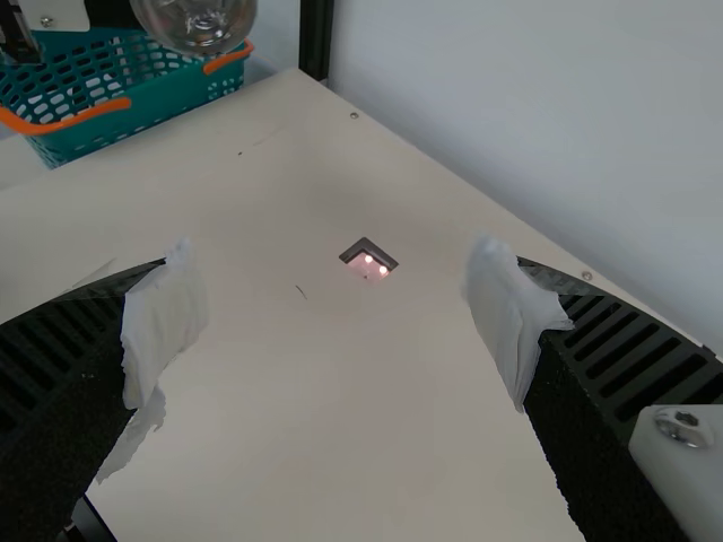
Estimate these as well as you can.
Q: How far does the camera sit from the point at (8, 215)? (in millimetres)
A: ~551 millimetres
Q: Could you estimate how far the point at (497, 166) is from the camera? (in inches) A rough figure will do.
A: ~27 inches
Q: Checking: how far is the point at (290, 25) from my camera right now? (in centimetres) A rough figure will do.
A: ~81 centimetres
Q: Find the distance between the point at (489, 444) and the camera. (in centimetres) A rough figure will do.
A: ~46 centimetres
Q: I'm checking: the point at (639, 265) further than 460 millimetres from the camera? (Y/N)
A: Y
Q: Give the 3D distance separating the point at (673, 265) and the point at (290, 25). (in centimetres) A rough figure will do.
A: ~74 centimetres
